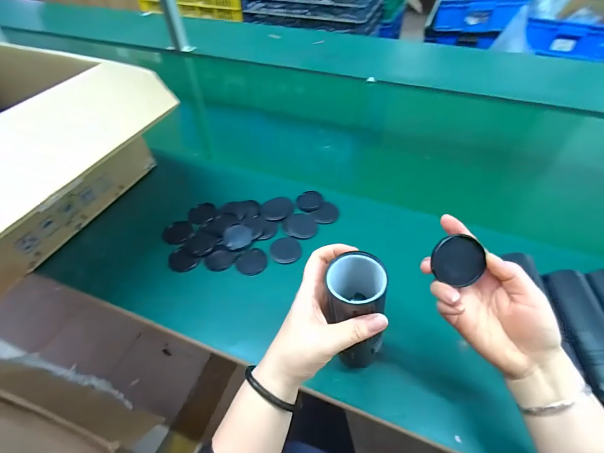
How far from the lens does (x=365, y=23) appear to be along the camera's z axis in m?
1.556

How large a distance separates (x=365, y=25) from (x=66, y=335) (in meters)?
1.879

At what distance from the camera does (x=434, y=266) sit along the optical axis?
0.299 m

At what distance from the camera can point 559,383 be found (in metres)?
0.275

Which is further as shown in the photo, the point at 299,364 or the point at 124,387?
the point at 124,387

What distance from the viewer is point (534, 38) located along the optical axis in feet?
5.291

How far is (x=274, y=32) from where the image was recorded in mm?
1269

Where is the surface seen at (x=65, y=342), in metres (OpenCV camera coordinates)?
(-0.869, 0.426, 1.170)

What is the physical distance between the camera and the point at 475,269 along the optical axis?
299 millimetres

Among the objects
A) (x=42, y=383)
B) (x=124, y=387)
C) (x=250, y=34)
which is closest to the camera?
(x=42, y=383)

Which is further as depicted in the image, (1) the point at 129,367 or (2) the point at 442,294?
(1) the point at 129,367

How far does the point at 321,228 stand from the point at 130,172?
40.2cm

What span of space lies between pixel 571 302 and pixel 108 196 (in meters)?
0.746

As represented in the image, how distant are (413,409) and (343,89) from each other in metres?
0.980

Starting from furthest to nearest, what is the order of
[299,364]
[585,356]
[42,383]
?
[42,383]
[585,356]
[299,364]

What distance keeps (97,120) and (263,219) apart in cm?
31.9

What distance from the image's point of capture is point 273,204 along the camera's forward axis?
595 mm

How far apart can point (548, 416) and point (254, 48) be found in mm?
1288

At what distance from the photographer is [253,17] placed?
1735mm

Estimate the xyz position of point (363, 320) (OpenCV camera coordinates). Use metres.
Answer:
(0.051, 0.079, 0.267)

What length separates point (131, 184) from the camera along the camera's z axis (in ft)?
2.099

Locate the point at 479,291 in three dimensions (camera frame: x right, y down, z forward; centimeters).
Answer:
(17.4, 6.4, 31.1)

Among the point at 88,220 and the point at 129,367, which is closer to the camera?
the point at 88,220
